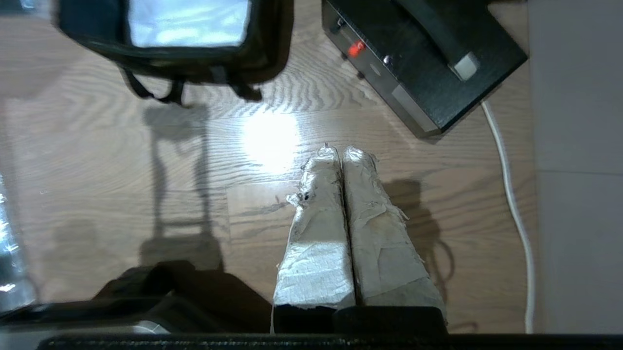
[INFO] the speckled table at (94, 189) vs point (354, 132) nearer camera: No speckled table in this image
[INFO] range to point (578, 151): 512 mm
